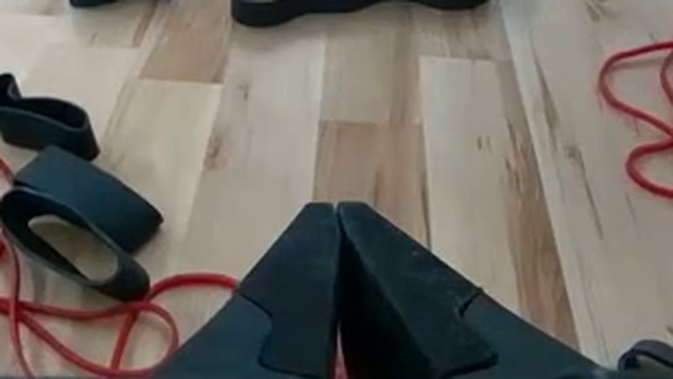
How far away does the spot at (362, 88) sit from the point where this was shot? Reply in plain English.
Around 31.3 centimeters.
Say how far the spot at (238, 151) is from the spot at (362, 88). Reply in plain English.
The distance is about 6.7 centimeters.
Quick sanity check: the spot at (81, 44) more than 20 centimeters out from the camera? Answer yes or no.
yes
